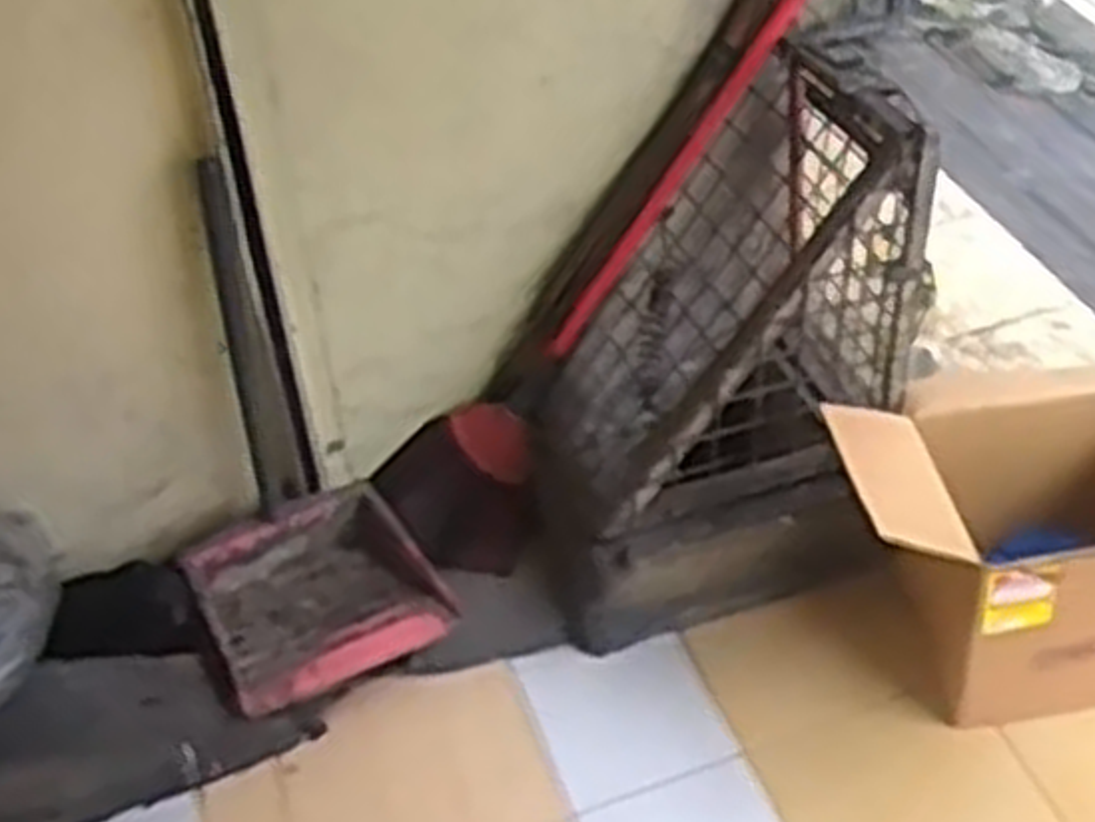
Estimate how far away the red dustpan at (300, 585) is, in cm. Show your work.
Edges: (213, 644), (424, 554)
Physical size ≈ 28.2 cm
Size in the image = sqrt((424 - 213)^2 + (644 - 554)^2) = 229 px
Focal length ≈ 1540 px
Depth = focal length * physical size / size in the image = 1540 * 28.2 / 229 = 189.6 cm
